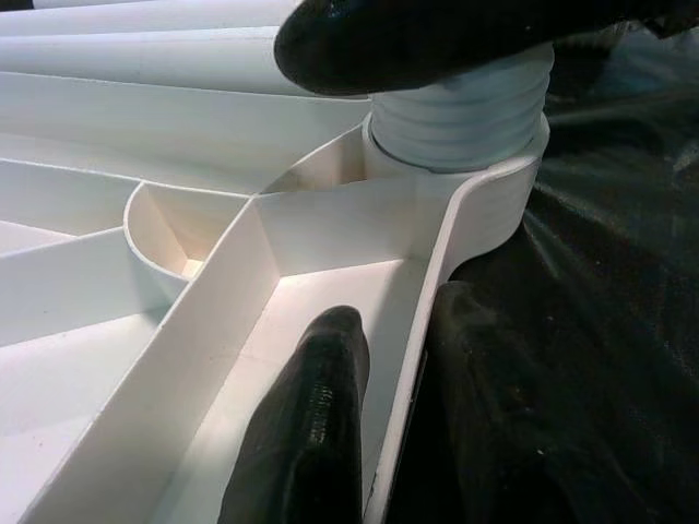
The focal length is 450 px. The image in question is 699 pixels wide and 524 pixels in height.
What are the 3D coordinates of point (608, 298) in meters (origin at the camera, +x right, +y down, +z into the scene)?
(0.068, 0.009, 0.120)

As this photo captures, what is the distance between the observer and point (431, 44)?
0.266 feet

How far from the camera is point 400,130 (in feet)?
0.37

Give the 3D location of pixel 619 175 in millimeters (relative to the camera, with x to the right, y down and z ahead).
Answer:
(94, -32, 158)

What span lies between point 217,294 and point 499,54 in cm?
9.1

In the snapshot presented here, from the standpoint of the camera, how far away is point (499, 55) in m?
0.09

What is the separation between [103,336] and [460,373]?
0.439 ft

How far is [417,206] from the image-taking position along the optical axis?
13.2cm

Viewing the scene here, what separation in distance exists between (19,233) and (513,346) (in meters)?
0.20

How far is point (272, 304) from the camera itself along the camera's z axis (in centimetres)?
15.0

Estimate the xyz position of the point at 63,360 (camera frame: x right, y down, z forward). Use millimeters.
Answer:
(-98, 32, 150)

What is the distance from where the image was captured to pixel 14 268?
13.8cm

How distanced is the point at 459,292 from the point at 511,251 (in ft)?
0.17

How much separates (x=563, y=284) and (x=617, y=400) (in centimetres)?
3.6

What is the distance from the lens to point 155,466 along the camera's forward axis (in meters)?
0.10

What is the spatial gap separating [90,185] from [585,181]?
0.18m

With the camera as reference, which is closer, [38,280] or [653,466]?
[653,466]

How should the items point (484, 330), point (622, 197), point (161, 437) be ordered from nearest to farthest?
point (484, 330) → point (161, 437) → point (622, 197)

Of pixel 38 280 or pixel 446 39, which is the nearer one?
pixel 446 39

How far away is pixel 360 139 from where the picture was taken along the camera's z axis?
149mm

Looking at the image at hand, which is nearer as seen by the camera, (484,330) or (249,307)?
(484,330)

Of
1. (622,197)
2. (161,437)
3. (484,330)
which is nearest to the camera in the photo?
(484,330)

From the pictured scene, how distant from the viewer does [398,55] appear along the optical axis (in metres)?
0.08
